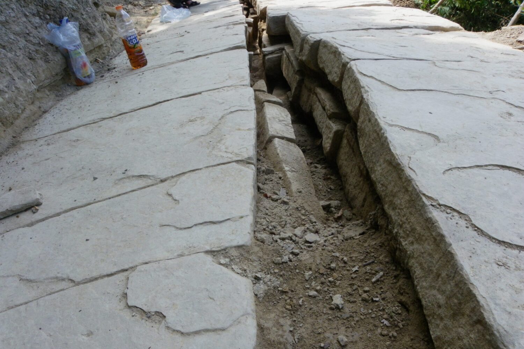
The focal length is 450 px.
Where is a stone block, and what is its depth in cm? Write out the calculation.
Pixel: (143, 91)
Edge pixels: (20, 137), (247, 60)
Size in the image = sqrt((247 - 20)^2 + (137 - 60)^2) = 240 px
Actual size: about 74.9 cm
Distance = focal length * actual size / size in the image = 450 * 74.9 / 240 = 140.4 cm
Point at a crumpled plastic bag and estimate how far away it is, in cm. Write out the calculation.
Pixel: (71, 49)
Edge pixels: (53, 23), (90, 83)
Size in the image = sqrt((90 - 53)^2 + (83 - 23)^2) = 70 px
Actual size: about 23.4 cm
Distance = focal length * actual size / size in the image = 450 * 23.4 / 70 = 150.4 cm
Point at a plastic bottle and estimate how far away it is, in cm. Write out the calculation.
Pixel: (130, 38)
Edge pixels: (118, 6), (140, 67)
Size in the image = sqrt((140 - 118)^2 + (67 - 6)^2) = 65 px
Actual size: about 23.0 cm
Distance = focal length * actual size / size in the image = 450 * 23.0 / 65 = 159.2 cm
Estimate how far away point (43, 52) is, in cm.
140.5
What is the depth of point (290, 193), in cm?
102.4
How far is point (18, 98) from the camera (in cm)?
128.0
